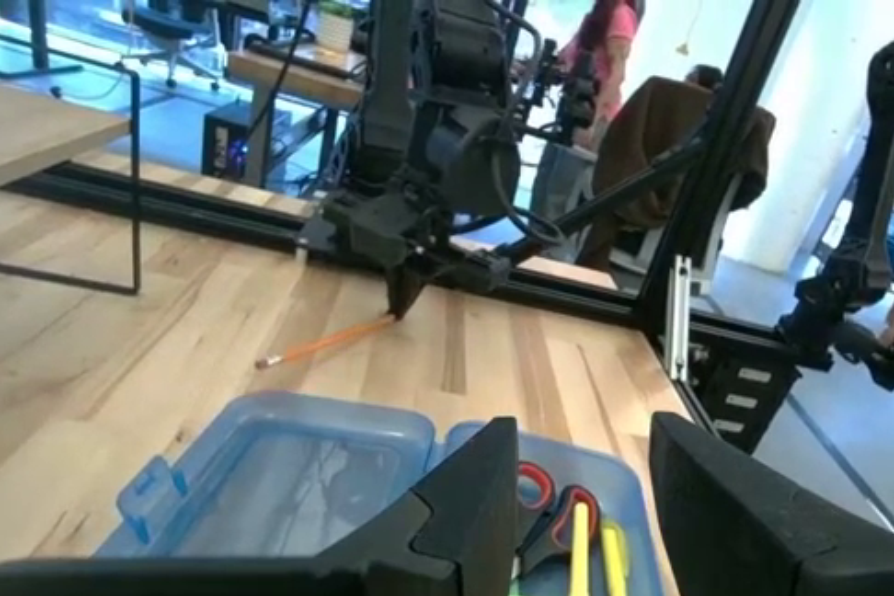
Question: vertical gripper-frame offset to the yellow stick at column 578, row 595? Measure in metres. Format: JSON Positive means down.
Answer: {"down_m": 0.199}

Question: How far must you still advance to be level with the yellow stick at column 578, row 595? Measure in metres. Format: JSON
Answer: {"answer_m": 0.173}

